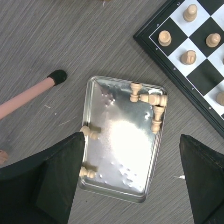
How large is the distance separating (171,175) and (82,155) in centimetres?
21.5

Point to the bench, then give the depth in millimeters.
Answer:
(7, 47), 336 millimeters

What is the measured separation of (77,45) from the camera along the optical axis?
0.307m

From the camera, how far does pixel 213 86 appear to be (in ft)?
0.826

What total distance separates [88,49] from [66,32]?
4.1 cm

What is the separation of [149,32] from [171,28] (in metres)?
0.028

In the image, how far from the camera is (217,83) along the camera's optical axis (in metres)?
0.250

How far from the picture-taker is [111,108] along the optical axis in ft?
1.031

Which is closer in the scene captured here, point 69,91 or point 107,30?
point 107,30

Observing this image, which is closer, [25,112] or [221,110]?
[221,110]

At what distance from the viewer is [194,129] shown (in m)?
0.290

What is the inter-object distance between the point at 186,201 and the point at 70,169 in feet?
0.889

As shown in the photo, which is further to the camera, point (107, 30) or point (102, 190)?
point (102, 190)

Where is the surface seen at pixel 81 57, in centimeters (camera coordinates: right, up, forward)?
(-4.4, 8.2, 30.9)

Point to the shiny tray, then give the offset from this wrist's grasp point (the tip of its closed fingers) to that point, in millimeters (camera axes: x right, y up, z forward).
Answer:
(123,158), offset (6, -58, 179)

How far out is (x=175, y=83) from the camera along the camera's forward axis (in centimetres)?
26.2

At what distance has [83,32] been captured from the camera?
0.300m

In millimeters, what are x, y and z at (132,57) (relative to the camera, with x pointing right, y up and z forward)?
(30, 79, 290)

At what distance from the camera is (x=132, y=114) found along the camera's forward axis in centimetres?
30.8
